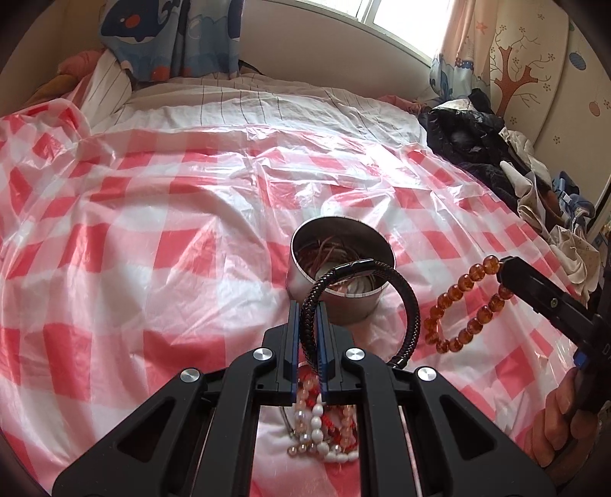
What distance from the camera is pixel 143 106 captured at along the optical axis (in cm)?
43.6

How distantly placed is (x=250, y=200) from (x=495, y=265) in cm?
24.1

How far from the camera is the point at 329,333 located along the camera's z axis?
9.2 centimetres

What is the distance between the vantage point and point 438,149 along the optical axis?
0.673m

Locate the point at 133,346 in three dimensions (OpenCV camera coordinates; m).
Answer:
(-0.112, 0.064, 0.116)

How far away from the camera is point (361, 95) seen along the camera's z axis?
0.942m

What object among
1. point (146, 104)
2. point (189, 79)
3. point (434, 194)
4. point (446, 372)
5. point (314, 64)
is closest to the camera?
point (446, 372)

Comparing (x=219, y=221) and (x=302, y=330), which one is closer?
(x=302, y=330)

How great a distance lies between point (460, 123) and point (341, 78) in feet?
1.871

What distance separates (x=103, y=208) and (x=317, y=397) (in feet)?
0.892

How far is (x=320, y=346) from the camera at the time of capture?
0.278ft

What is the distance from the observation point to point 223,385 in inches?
2.43

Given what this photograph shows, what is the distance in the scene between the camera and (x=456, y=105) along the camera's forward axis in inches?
29.73

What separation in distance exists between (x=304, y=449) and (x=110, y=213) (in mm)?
273

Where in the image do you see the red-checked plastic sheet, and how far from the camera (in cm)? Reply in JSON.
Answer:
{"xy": [152, 237], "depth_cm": 18.3}

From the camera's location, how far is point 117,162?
0.897 feet

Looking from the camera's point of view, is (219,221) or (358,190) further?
(358,190)

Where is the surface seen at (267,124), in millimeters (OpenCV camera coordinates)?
(-87, -303, 508)
